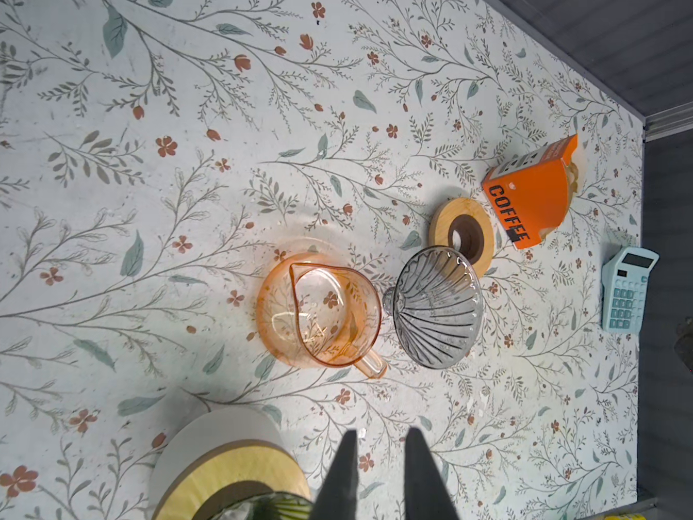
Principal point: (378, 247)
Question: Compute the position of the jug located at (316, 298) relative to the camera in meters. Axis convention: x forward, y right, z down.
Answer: (0.358, -0.066, 0.046)

